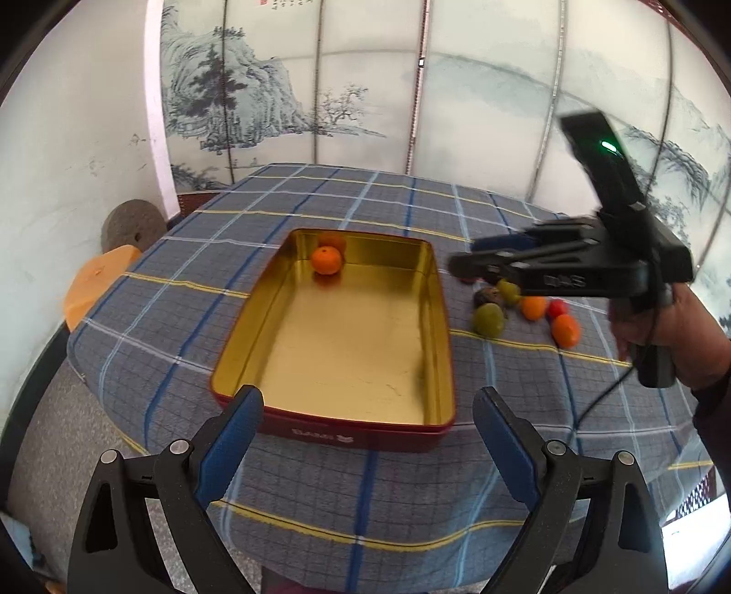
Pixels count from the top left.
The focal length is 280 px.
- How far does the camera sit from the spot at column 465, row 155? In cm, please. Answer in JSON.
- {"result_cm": 88.3}
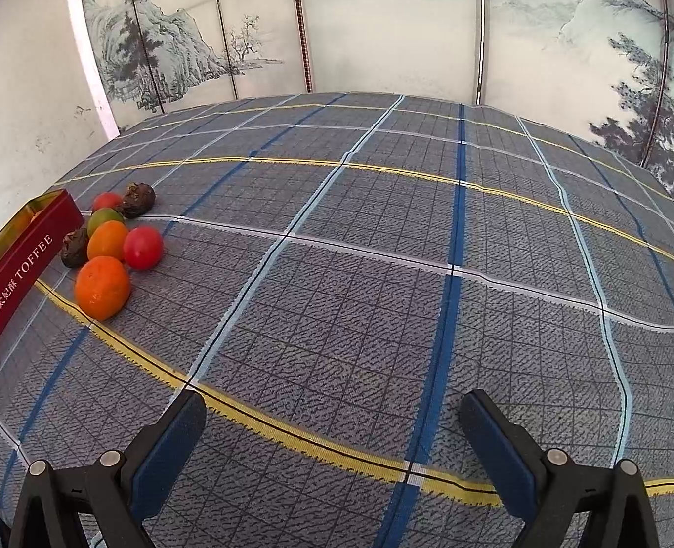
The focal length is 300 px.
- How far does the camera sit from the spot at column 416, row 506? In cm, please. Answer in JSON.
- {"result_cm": 8.1}
